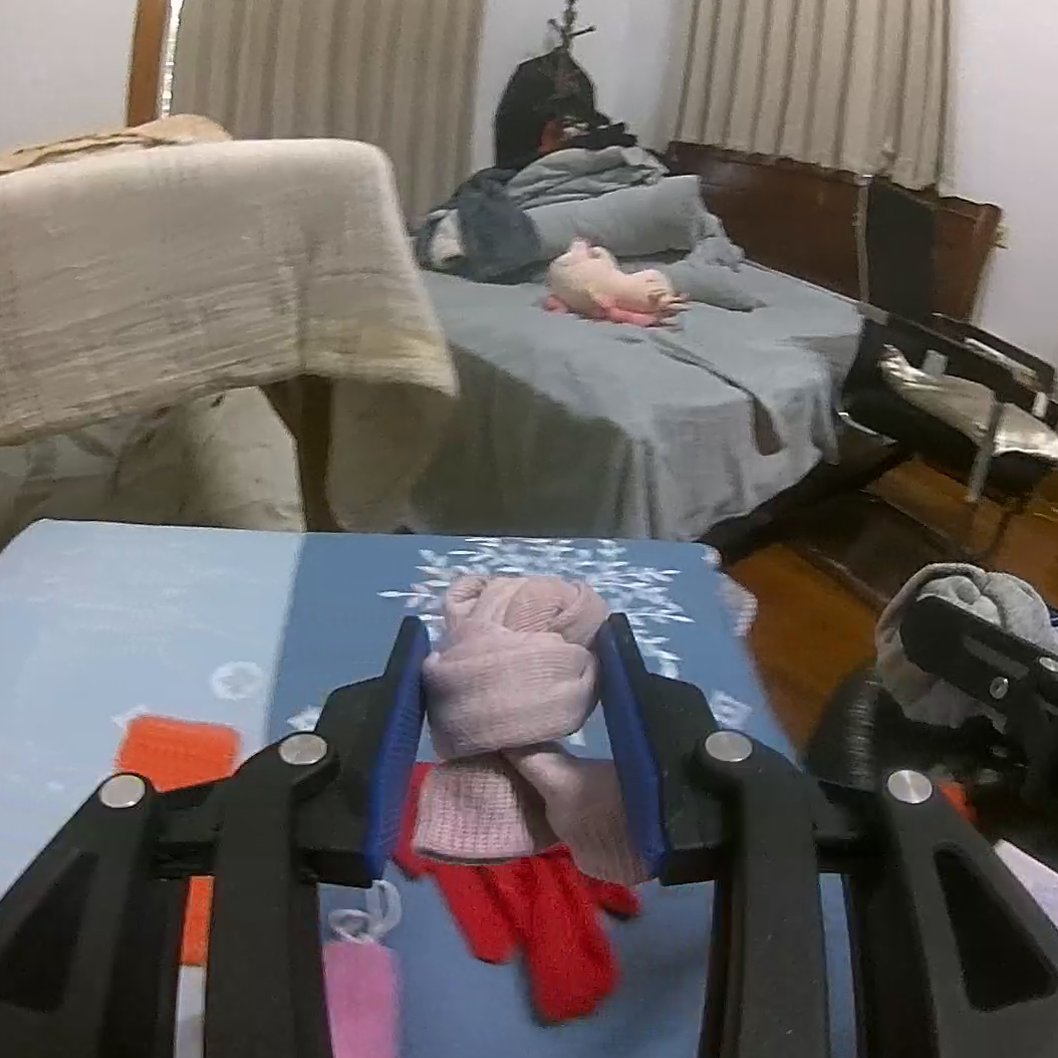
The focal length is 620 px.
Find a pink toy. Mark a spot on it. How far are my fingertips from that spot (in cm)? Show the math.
Where the fingertips would meet: at (512, 633), depth ≈ 13.1 cm
Pink toy: at (588, 285), depth ≈ 127.3 cm
Ahead = object depth − fingertip depth = 127.3 − 13.1 = 114.2 cm
Right of the fingertips ≈ 16.2 cm
Down from the fingertips ≈ -43.7 cm
Distance = √(ahead² + right² + down²) = √(114.2² + 16.2² + (-43.7)²) = 123.3 cm
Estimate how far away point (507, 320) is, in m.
1.22
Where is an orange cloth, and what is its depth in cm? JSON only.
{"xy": [175, 752], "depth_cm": 25.2}
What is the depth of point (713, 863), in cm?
6.1
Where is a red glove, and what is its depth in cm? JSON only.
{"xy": [538, 905], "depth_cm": 21.2}
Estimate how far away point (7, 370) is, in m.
0.46
